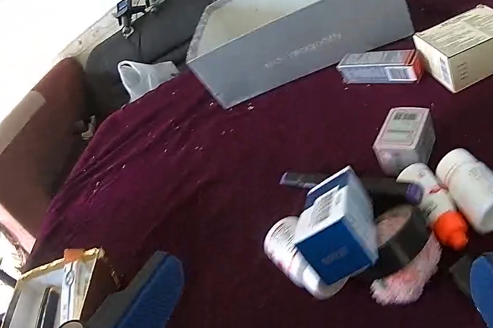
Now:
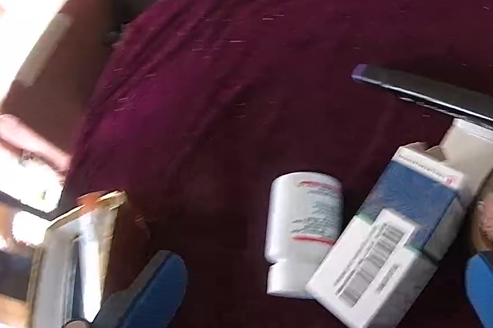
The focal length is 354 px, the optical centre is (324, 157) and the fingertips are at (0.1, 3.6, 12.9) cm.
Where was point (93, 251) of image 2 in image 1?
[71, 294]
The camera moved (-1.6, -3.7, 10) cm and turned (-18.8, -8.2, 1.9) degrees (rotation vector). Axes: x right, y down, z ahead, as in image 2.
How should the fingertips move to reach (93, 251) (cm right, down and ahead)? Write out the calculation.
Match in image 1: (71, 294)
Lens distortion: too large to triangulate
Depth ≈ 26.5 cm
Right of the camera ≈ -21.0 cm
Down from the camera ≈ 8.6 cm
From the fingertips = (right, down, depth) − fingertips = (-21.0, 8.6, 26.5) − (0.1, 3.6, 12.9) = (-21.1, 5.0, 13.6) cm
If I closed now, would that point be between the fingertips? no
